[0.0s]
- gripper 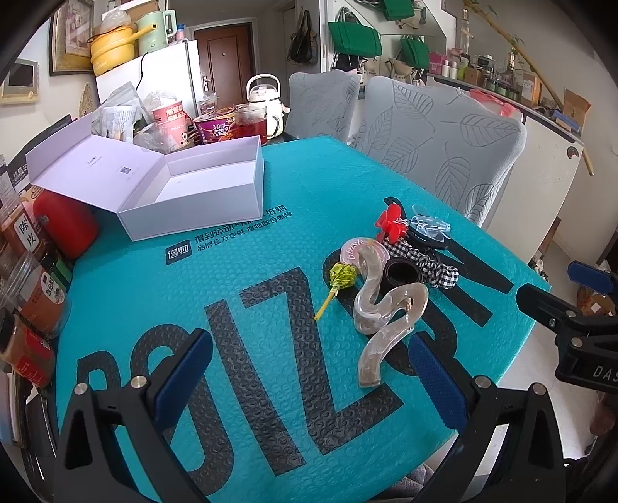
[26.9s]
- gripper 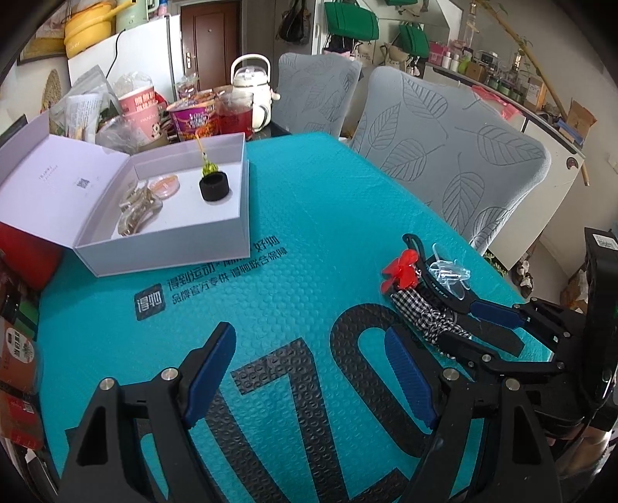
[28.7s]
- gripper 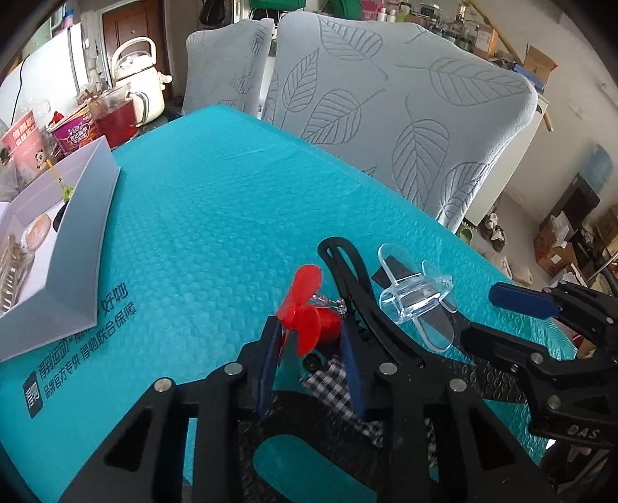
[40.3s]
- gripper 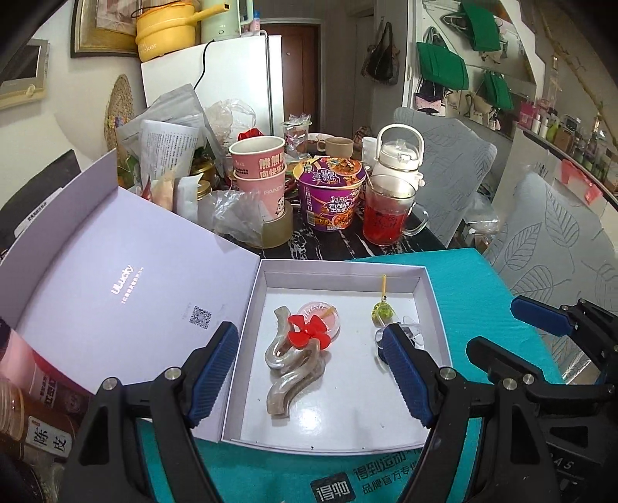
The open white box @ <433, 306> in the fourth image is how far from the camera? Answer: approx. 25.7cm
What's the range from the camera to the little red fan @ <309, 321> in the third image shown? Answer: approx. 10.7cm
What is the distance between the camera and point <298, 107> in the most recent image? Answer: approx. 315.7cm
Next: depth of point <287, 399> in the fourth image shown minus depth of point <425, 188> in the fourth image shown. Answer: approx. -44.5cm
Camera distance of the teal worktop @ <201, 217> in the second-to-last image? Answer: approx. 17.9cm
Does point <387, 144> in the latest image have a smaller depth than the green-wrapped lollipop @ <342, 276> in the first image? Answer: nope
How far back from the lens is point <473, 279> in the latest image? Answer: approx. 33.2cm
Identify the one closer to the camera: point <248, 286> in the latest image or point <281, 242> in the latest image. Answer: point <248, 286> in the latest image
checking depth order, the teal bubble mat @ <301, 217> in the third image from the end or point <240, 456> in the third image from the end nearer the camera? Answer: point <240, 456> in the third image from the end
